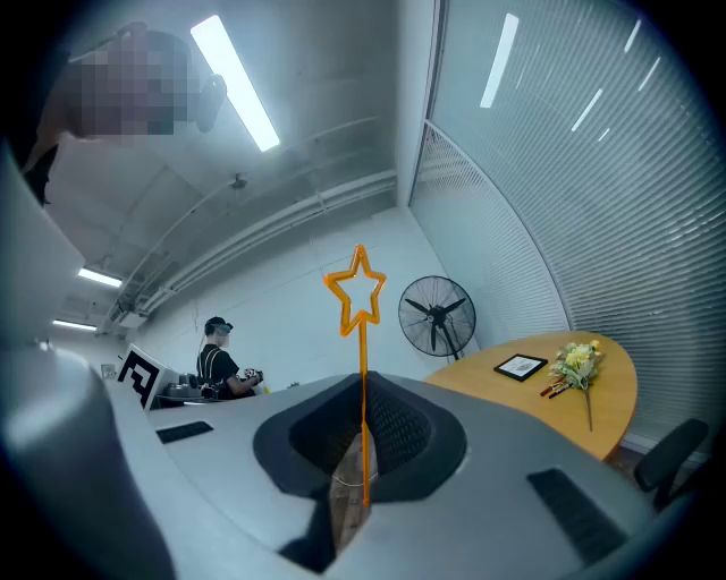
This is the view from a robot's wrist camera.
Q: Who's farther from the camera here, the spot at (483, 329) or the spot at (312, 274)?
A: The spot at (312, 274) is farther.
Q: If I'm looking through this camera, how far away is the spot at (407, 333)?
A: It's roughly 1.72 meters from the lens.
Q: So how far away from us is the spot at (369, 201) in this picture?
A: Around 2.41 meters.
